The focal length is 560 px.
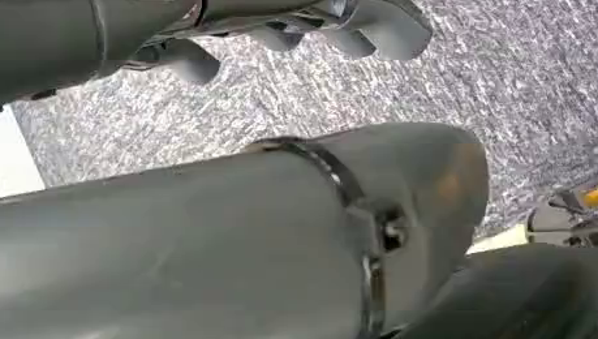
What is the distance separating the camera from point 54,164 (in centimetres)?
106.2

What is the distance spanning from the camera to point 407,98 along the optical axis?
2.047ft

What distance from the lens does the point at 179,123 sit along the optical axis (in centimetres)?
84.0

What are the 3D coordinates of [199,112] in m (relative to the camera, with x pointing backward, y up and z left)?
(-0.811, 0.082, 0.145)

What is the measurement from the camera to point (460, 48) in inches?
22.86

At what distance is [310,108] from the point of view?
2.292 feet

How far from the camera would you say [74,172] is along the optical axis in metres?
1.028

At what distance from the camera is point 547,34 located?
53.0 centimetres

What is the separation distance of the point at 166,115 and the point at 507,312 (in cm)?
81.5

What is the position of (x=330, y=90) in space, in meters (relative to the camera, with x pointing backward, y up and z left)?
(-0.680, 0.095, -0.037)

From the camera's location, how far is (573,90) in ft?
1.719

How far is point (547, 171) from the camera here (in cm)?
54.9

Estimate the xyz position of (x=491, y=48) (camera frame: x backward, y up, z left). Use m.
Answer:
(-0.562, 0.119, -0.191)

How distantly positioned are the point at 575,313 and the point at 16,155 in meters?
1.165
